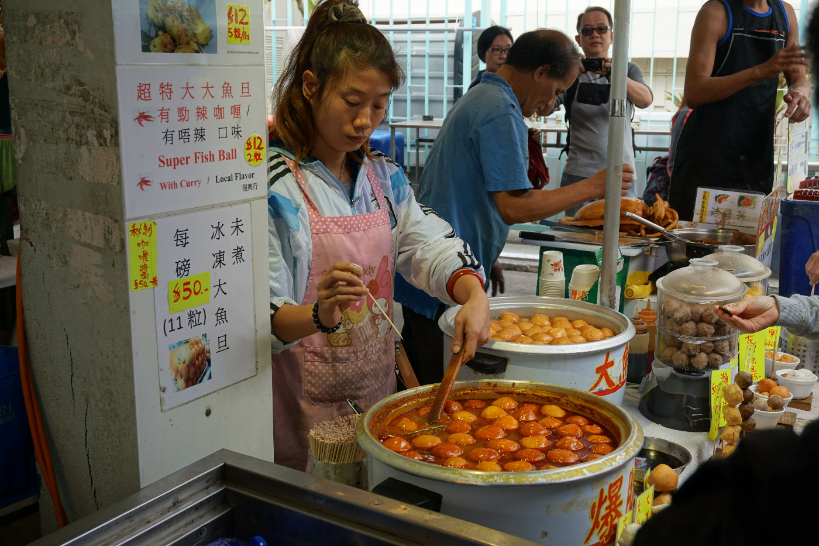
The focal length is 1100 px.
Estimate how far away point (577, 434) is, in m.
2.15
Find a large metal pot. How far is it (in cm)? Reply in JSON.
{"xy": [553, 358], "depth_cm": 231.4}
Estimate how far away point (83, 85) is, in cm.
188.5
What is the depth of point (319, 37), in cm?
251.9
